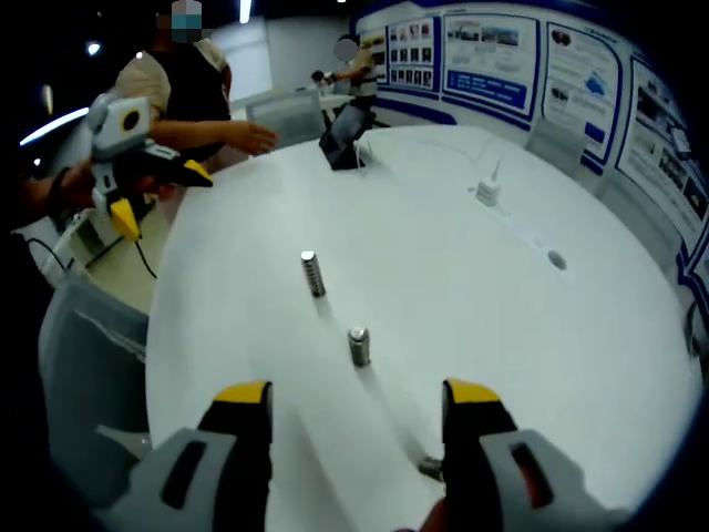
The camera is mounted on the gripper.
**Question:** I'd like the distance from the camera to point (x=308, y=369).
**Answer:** 196 millimeters

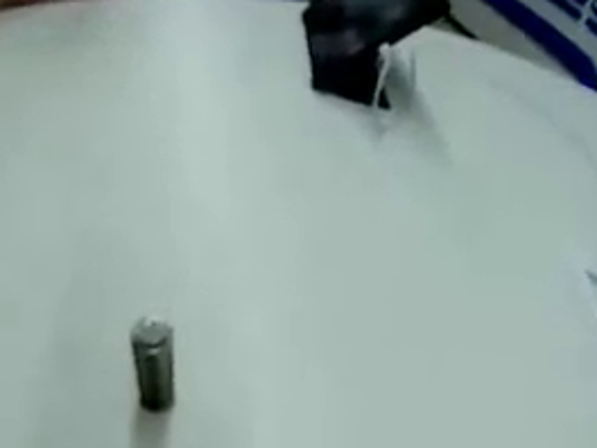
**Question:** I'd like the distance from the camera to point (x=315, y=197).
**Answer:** 313 millimeters

